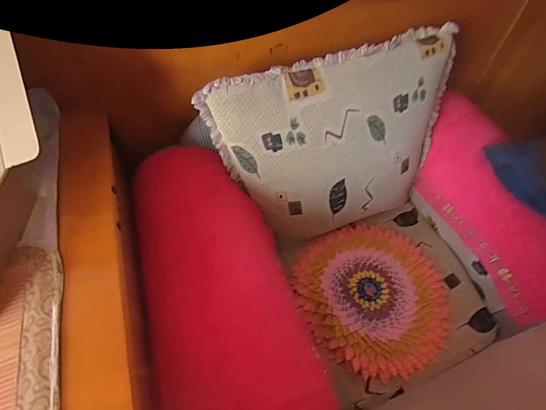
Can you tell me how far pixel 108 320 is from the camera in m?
0.488

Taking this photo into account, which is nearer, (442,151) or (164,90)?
(164,90)

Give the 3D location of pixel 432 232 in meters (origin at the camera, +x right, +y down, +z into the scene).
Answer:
(0.499, 0.085, 0.944)

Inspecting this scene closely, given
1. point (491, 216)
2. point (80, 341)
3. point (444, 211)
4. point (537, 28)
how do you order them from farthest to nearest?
point (537, 28), point (444, 211), point (491, 216), point (80, 341)

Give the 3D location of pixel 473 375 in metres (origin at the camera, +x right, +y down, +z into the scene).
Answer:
(0.742, 0.628, 1.104)

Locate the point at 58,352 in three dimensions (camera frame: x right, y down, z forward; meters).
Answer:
(-0.298, 0.206, 0.462)

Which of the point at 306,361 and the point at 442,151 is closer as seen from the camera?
the point at 306,361

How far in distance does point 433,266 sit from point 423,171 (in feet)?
0.948

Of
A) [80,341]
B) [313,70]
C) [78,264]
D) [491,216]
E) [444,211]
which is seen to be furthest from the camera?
[444,211]

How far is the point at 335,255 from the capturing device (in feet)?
3.017

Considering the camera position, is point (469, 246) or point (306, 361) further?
point (469, 246)

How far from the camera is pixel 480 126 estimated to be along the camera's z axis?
2.836 feet

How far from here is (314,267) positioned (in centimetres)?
89.9

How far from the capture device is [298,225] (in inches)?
34.87

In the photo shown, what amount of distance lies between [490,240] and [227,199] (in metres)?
0.689

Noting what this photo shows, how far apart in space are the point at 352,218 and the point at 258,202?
29.3 cm

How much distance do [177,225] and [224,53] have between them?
0.429 metres

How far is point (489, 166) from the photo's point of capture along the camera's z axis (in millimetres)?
808

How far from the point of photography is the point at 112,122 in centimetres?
78.2

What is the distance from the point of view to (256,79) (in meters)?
0.692

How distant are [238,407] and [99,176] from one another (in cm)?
50.6

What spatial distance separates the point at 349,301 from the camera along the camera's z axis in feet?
2.741

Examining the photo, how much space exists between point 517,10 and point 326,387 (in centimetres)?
120.0
